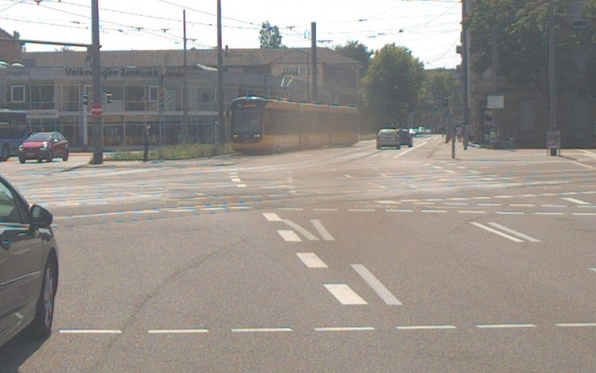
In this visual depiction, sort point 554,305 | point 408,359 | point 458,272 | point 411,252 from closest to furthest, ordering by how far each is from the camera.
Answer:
1. point 408,359
2. point 554,305
3. point 458,272
4. point 411,252

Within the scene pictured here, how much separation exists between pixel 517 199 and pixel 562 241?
821 centimetres

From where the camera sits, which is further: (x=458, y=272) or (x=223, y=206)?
(x=223, y=206)

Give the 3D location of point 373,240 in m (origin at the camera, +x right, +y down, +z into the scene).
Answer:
(1.10, 0.75, 16.85)

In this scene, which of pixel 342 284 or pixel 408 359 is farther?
pixel 342 284

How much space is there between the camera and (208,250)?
1523 cm

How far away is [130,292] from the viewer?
11.3 m

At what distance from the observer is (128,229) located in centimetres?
1774

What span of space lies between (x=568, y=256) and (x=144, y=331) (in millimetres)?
7781

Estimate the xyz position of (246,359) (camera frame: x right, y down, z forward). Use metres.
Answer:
(-0.37, 1.17, 8.12)

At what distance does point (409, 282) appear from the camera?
12.5m

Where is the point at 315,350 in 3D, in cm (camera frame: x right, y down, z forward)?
(12, 113, 835)

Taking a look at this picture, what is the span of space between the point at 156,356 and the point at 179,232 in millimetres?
9360

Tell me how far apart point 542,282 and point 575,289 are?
586 millimetres

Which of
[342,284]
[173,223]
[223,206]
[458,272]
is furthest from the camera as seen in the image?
[223,206]

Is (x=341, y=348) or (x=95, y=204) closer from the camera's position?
(x=341, y=348)

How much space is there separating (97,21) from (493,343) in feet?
150

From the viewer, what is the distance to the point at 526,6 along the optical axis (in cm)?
7976

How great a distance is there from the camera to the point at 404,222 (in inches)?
763

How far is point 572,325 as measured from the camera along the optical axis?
9.89m

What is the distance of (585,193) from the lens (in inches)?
1062

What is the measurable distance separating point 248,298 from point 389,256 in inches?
166

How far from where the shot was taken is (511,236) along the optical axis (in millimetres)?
17709
